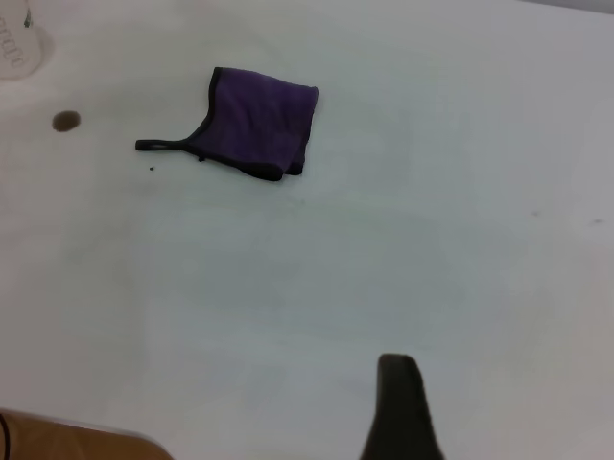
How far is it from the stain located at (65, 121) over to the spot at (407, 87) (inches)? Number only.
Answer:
14.1
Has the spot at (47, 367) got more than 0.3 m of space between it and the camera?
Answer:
Yep
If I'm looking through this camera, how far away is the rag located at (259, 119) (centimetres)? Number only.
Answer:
59.6
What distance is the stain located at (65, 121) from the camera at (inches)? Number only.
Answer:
23.5
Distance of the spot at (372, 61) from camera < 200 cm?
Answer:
Yep
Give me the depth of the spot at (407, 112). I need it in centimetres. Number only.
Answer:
61.6
